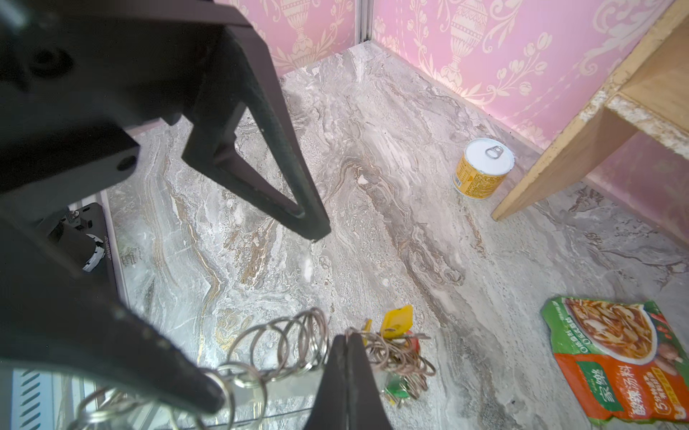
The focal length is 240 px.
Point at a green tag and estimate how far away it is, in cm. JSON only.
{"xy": [594, 373], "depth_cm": 27.5}
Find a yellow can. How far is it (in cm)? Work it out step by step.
Position in the image: (486, 163)
Edges: (463, 154), (500, 182)
Size in the image = √((500 - 463)² + (182 - 154)²) = 46 px
Physical size ≈ 6.9 cm
Depth = focal length × physical size / size in the image = 240 × 6.9 / 46 = 36.0 cm
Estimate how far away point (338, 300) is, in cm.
33.4
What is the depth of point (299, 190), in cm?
10.4
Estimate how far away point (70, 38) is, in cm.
5.2
